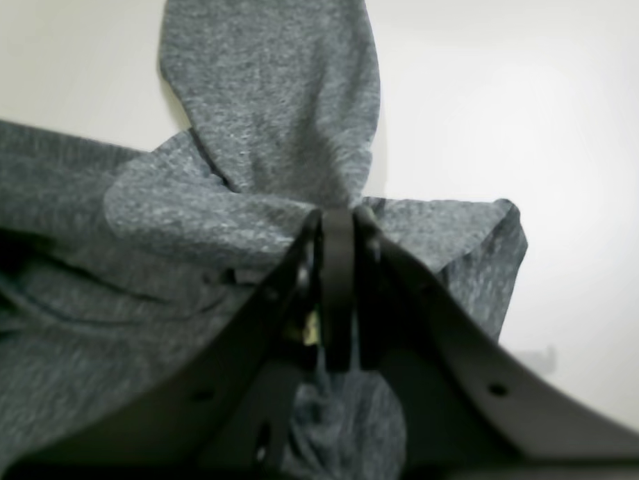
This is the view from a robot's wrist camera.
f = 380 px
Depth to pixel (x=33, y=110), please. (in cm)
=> I'd estimate 28.4 cm.
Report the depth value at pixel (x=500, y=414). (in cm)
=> About 5.0 cm from the camera.
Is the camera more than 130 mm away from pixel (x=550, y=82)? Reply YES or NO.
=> YES
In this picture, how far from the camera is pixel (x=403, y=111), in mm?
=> 275 mm or so.
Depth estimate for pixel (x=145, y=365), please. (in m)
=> About 0.218 m.
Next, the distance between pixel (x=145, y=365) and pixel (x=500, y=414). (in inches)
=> ~8.3 in
